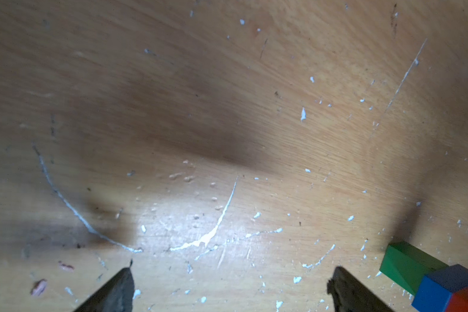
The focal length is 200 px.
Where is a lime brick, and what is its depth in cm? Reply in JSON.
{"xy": [406, 263], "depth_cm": 19.8}
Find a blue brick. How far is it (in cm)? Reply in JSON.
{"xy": [446, 281], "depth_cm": 17.1}
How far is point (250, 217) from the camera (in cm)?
14.0
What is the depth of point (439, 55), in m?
0.168
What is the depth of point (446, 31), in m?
0.164
